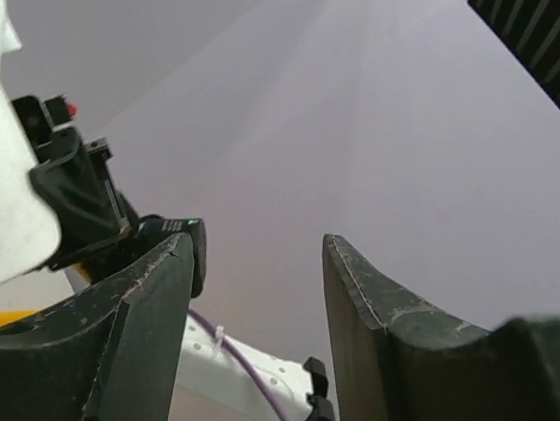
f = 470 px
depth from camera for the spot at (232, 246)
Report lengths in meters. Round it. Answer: roughly 0.92 m
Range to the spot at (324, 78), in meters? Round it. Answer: roughly 0.90 m
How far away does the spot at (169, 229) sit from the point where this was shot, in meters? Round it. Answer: roughly 0.41 m
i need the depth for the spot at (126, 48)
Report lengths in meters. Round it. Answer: roughly 0.87 m
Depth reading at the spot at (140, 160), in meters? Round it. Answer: roughly 1.01 m
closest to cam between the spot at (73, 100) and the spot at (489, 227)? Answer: the spot at (489, 227)
